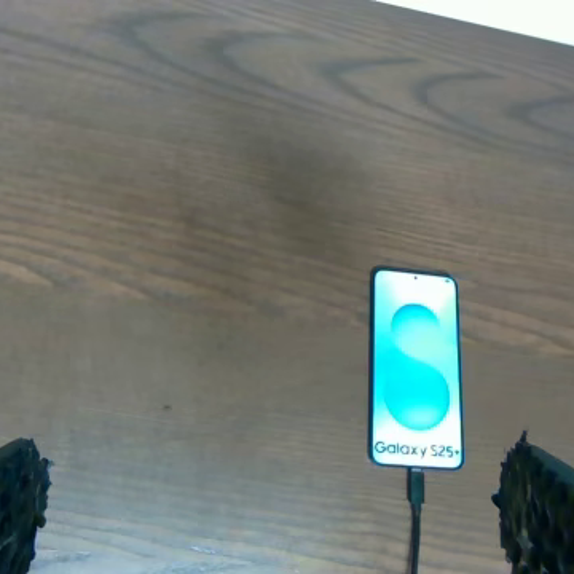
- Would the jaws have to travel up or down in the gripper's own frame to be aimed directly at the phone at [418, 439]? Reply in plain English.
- In the gripper's own frame, pointing straight at the phone at [418, 439] requires the gripper to move down.
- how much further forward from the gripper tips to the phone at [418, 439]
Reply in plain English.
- The approach-axis offset between the TCP and the phone at [418, 439] is 9.3 inches.
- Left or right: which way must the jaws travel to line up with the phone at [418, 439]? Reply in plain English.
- The lateral correction needed for the phone at [418, 439] is to the right.
